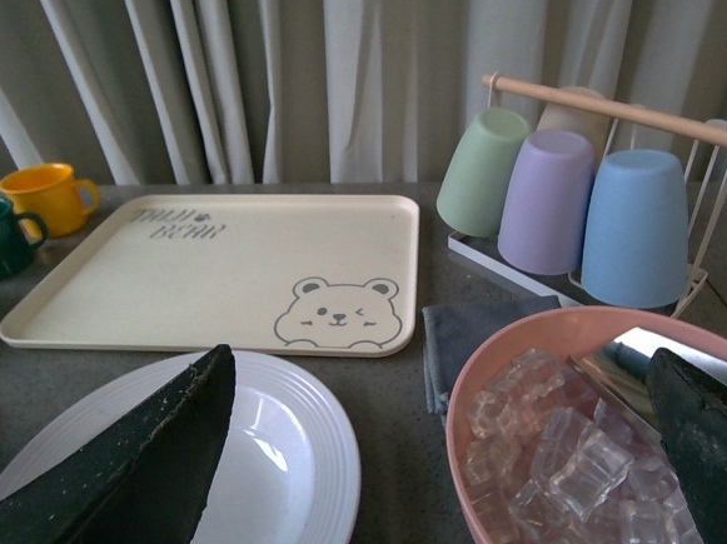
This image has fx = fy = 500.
Tell me the along-axis distance from the gripper's tips to the tray at pixel (282,274). Tell me briefly.
=> The gripper's remaining advance to be level with the tray at pixel (282,274) is 359 millimeters.
Relative to where the hand is now, is the tray at pixel (282,274) left or right? Tell me briefly.
=> To reach the tray at pixel (282,274), the hand has to go left.
